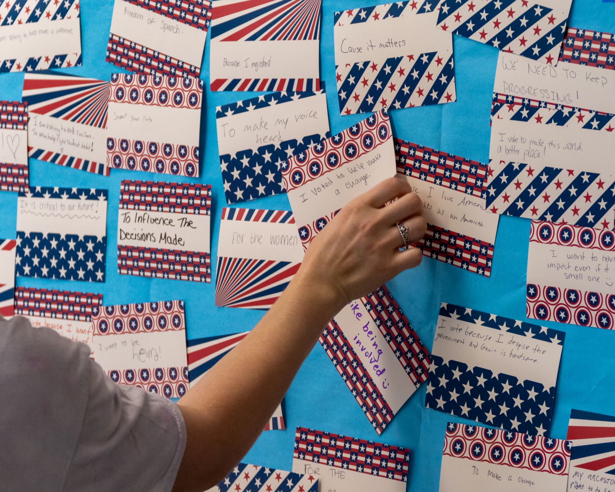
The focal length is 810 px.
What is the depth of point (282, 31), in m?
0.83
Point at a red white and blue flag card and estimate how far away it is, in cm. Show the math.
Location: (376, 355)
Opposite edges: (361, 298), (392, 418)
Span in the image = sqrt((392 - 361)**2 + (418 - 298)**2) = 124 px
Real span ~ 12.5 cm
Distance = focal length * real span / span in the image = 810 * 12.5 / 124 = 81.7 cm
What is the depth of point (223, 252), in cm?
87.1
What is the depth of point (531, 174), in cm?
76.5
